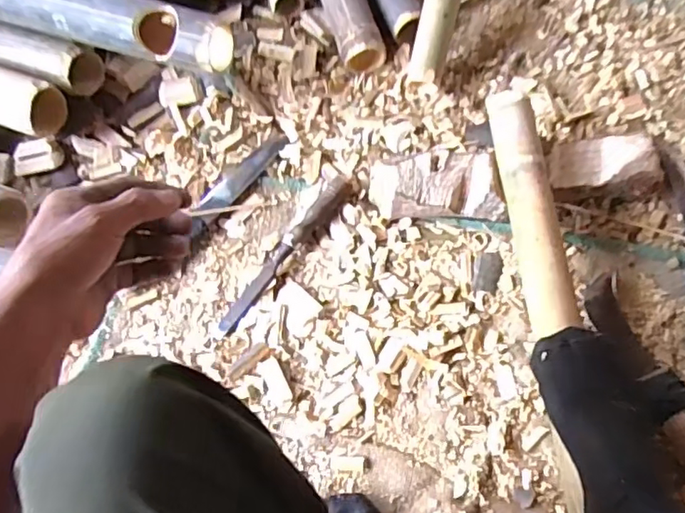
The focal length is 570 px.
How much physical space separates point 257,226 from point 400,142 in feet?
0.699

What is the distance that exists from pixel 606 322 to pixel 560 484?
18.6 cm

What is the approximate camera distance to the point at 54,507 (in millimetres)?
270

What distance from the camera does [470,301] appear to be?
665 millimetres

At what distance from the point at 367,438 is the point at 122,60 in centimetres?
60.9

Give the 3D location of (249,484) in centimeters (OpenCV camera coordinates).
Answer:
(-4.7, 11.9, 30.2)

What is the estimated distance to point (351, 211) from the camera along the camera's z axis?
0.712 m

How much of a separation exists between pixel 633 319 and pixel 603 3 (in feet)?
1.488

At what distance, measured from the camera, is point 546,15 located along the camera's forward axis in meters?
0.791

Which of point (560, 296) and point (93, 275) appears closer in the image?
point (93, 275)

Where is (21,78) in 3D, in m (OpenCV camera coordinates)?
(-0.412, -0.232, 0.781)

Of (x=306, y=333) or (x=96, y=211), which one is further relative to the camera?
(x=306, y=333)

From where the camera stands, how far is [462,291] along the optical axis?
26.38 inches

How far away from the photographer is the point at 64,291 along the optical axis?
1.223ft

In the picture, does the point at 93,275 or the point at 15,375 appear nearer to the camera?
the point at 15,375

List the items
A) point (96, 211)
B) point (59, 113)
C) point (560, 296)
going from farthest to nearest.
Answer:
1. point (59, 113)
2. point (560, 296)
3. point (96, 211)

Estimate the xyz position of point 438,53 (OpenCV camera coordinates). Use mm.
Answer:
(126, -261, 726)

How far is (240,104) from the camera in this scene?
2.582 ft

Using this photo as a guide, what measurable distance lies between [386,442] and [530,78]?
506mm

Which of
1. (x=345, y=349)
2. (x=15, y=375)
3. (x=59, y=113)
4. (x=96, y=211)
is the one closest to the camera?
(x=15, y=375)

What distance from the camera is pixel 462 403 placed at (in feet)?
2.049

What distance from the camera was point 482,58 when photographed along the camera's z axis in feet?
2.553

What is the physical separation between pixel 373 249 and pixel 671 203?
14.77 inches
